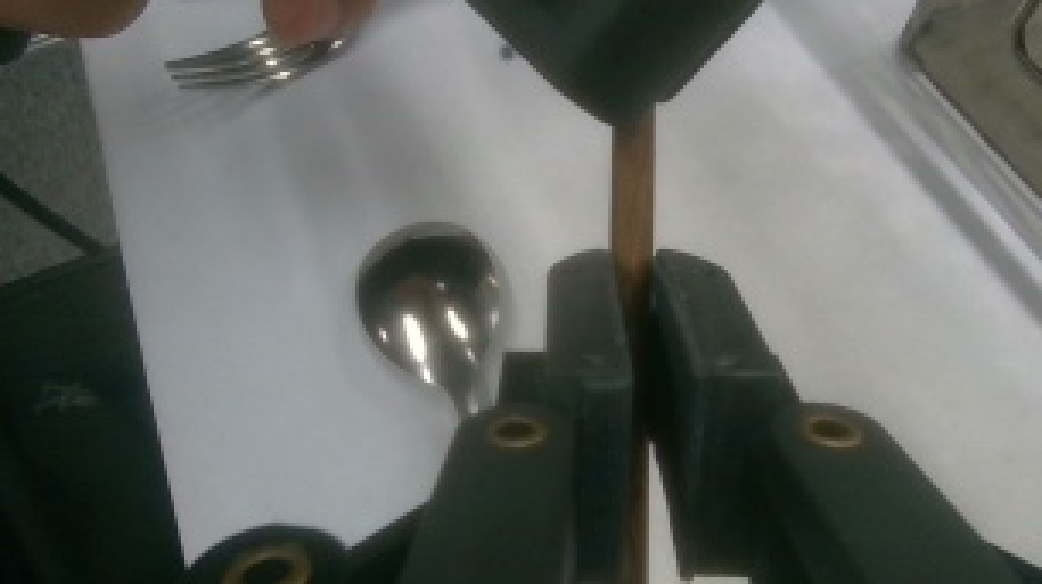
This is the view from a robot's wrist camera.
Q: Please compute the straight-line distance between the fork seen at 251,63 and the spoon seen at 428,285.
[A] 15 millimetres [B] 29 millimetres [C] 54 millimetres [D] 102 millimetres
A: [D]
Q: Compare the fork with the spoon: which one is closer to the camera?
[A] the spoon [B] the fork
A: [A]
Q: Does the spoon measure wider than 80 millimetres across?
[A] No [B] Yes
A: [A]
